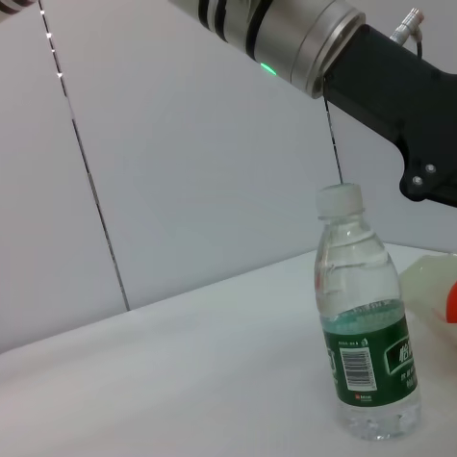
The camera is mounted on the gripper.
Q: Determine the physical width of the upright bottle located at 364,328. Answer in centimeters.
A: 5.8
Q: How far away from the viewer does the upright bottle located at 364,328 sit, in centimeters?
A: 38.7
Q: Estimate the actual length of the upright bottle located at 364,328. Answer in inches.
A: 7.0
